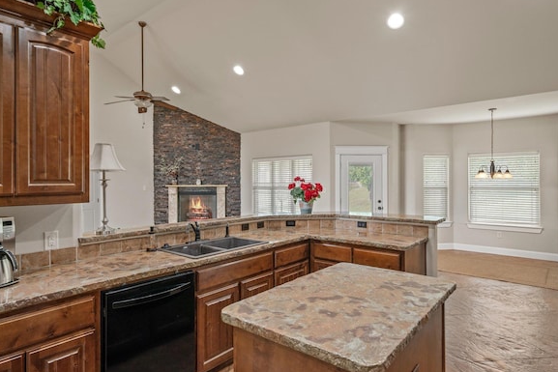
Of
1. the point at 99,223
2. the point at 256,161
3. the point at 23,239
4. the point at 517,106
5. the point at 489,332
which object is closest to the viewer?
the point at 23,239

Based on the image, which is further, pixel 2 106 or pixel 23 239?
pixel 23 239

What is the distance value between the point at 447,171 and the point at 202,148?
5.63m

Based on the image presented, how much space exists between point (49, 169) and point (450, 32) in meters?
4.19

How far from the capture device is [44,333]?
69.0 inches

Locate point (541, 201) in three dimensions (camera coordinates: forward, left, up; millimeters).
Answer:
(6530, -5042, -295)

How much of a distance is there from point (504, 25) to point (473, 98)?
4.53 feet

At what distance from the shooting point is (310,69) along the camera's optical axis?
5013 millimetres

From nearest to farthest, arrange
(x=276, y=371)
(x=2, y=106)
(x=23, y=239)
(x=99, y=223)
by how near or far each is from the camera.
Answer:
1. (x=276, y=371)
2. (x=2, y=106)
3. (x=23, y=239)
4. (x=99, y=223)

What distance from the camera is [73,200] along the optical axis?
7.00 ft

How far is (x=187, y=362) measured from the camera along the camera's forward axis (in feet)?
7.85

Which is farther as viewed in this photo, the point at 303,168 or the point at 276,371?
the point at 303,168

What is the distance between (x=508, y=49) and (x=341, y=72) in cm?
202

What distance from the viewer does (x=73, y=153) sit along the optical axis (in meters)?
2.10

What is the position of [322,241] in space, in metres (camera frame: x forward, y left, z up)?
(3.49, -0.45, -0.57)

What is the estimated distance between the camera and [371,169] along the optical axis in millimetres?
6745

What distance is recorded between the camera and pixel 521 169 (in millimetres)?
6707

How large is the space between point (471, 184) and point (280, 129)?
4257 mm

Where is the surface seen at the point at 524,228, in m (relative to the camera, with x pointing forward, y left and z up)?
(6.64, -4.80, -0.83)

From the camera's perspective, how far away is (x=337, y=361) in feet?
3.67

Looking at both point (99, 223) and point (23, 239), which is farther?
point (99, 223)

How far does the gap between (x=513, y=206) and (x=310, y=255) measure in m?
5.48

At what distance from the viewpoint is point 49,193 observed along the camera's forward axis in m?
2.02
